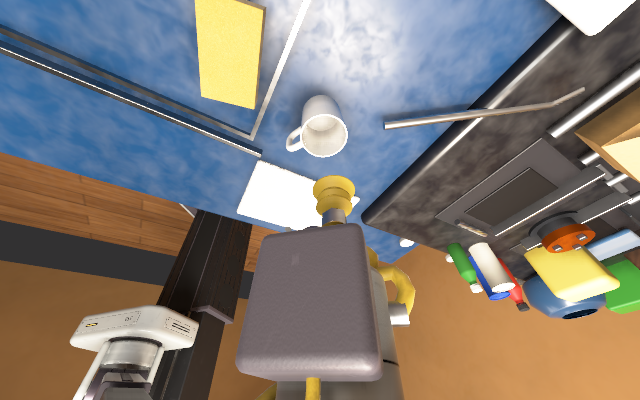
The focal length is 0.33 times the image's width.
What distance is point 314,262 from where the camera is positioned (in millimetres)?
61

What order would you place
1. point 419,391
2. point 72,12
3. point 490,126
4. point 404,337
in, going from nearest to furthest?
point 72,12 < point 490,126 < point 419,391 < point 404,337

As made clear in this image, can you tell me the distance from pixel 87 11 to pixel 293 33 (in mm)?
272

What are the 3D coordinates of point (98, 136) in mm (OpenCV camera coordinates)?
(-413, -118, 429)

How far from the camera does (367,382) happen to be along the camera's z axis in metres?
0.061

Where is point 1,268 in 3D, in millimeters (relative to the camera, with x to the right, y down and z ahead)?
(-3028, 651, 2186)

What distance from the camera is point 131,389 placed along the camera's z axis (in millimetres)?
496

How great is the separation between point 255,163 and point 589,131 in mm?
628

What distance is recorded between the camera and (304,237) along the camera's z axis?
0.067 metres

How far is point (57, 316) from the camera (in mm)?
2170

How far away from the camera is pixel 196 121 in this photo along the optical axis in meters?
0.418

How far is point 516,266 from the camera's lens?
819 mm

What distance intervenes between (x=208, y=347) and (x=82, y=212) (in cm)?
172.6

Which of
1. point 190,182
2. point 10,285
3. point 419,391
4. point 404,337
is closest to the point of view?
point 190,182

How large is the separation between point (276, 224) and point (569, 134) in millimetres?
658

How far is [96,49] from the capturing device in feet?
1.097

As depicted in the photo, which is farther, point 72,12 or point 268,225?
point 268,225

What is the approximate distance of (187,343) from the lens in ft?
2.833

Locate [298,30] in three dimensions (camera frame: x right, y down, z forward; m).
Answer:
(-0.031, -0.243, 0.330)

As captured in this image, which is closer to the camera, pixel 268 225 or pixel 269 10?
pixel 269 10

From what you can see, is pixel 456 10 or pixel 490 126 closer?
pixel 456 10

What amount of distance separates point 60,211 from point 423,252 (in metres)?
2.913

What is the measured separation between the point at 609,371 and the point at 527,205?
1035mm
